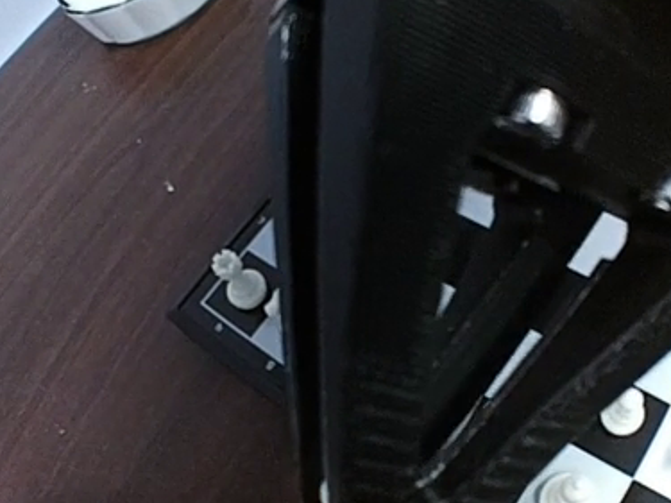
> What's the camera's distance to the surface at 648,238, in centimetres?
About 7.1 centimetres
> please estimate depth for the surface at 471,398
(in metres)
About 0.084 metres
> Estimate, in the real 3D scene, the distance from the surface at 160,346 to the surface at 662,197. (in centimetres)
About 25.8 centimetres
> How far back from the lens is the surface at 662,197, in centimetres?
About 6.1 centimetres
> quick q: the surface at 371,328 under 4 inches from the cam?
Yep
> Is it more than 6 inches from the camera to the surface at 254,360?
Yep
